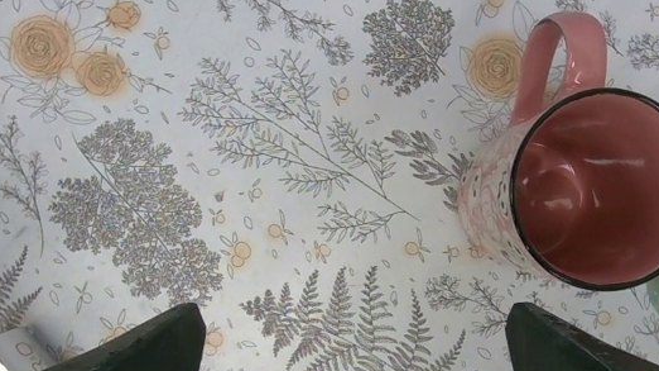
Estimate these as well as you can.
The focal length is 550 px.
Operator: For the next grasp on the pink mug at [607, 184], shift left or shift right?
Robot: Right
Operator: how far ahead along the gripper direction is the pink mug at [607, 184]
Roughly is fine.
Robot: About 6 inches
